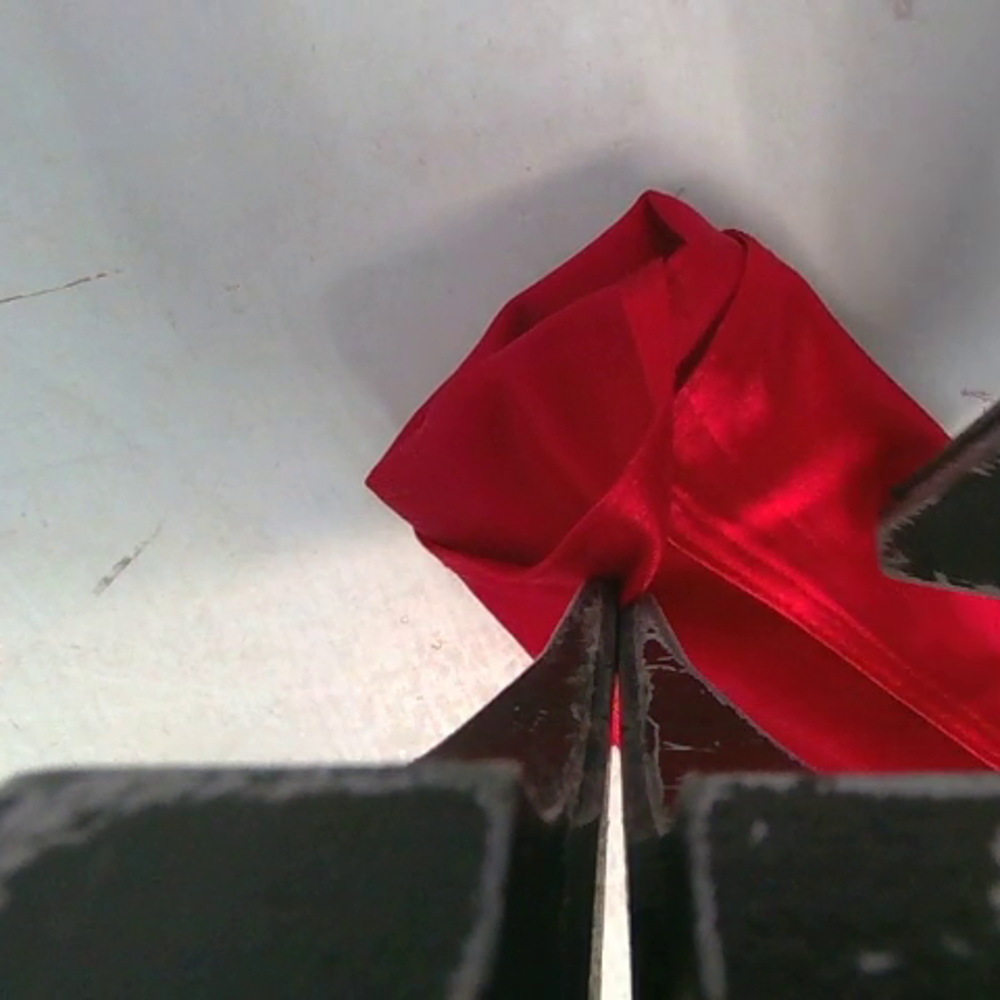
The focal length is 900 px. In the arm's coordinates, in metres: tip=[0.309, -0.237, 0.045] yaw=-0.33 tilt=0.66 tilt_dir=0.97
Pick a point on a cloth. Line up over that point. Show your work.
Cloth: pixel (667, 438)
Going straight down, the gripper lands at: (589, 549)
Gap right in the picture ≈ 0.008 m
Gap up in the picture ≈ 0.028 m
Picture right, in the arm's axes = (cos(yaw), sin(yaw)) = (cos(-0.33), sin(-0.33)) = (0.946, -0.324)
Picture up, in the arm's axes = (-sin(yaw), cos(yaw)) = (0.324, 0.946)
Move = gap right · picture right + gap up · picture up = 0.008 · (0.946, -0.324) + 0.028 · (0.324, 0.946) = (0.017, 0.024) m
New position = tip + move = (0.309, -0.237) + (0.017, 0.024) = (0.326, -0.213) m
Length of the move = √(0.017² + 0.024²) = 0.029 m
Already lined up (within 0.02 m)? 0.029 ≥ 0.02, so no
